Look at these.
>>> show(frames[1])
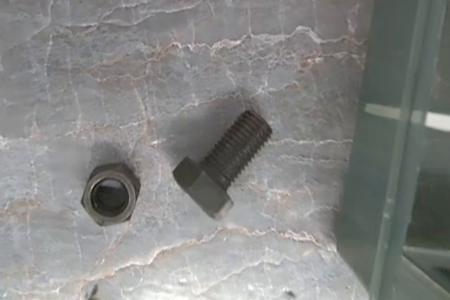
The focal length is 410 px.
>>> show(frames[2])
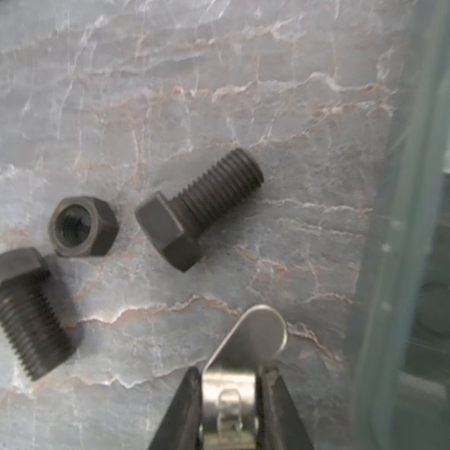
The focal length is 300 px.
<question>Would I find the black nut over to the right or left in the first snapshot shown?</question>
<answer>left</answer>
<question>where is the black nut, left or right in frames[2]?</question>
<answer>left</answer>
